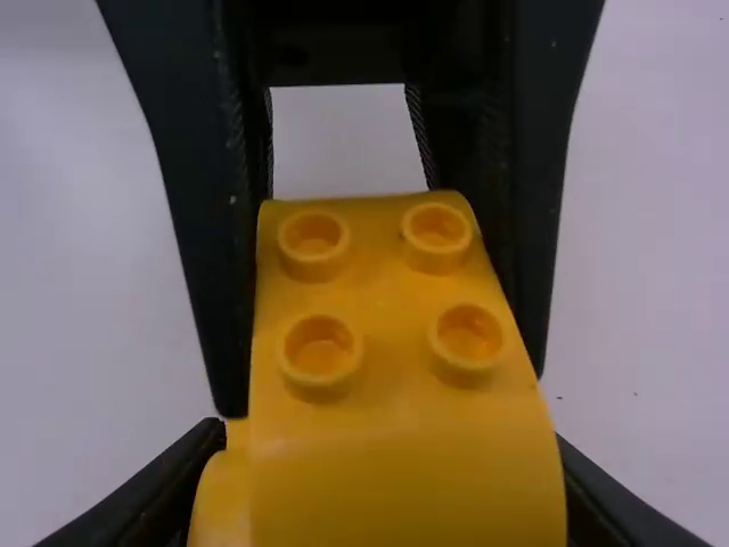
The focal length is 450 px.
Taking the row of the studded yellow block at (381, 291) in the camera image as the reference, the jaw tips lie below it.
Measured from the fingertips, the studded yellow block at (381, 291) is 4.8 cm away.
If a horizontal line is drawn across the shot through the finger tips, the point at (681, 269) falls above it.
